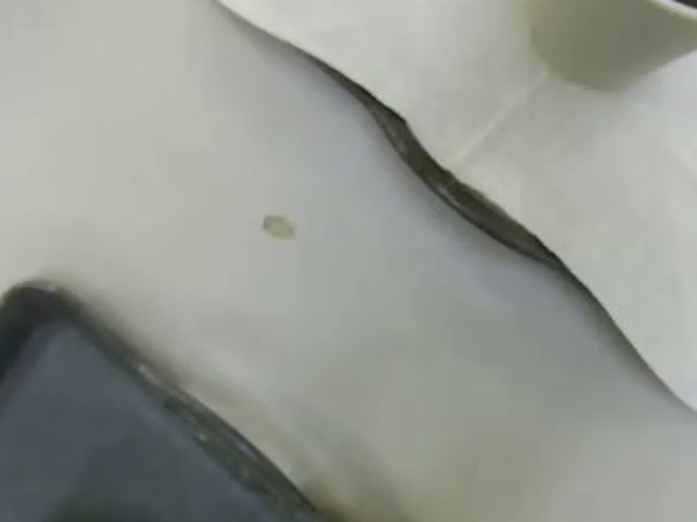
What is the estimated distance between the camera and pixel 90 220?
360 mm

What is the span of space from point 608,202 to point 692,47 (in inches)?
4.69

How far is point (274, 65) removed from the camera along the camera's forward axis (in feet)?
1.138

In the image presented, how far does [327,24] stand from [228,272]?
0.130 m

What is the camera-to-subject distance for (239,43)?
13.71 inches

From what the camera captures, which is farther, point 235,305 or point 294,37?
point 235,305

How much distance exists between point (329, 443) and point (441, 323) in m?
0.084

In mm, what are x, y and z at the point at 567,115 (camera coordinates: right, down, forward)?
(104, -72, 325)

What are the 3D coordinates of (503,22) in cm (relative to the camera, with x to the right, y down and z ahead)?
(7.3, -11.7, 32.6)

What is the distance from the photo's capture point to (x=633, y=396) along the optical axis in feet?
1.097

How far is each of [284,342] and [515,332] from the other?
115 millimetres

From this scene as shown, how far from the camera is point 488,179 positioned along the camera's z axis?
319mm

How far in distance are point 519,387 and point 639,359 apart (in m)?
0.064

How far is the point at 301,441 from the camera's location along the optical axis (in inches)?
13.90

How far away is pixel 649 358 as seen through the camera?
0.303 metres

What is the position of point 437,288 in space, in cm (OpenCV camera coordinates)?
(4.3, 1.3, 34.3)

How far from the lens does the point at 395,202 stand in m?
0.343

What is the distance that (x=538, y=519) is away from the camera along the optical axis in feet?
1.122

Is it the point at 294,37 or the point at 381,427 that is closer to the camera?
the point at 294,37

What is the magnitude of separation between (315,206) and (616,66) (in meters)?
0.157

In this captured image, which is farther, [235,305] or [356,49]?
[235,305]
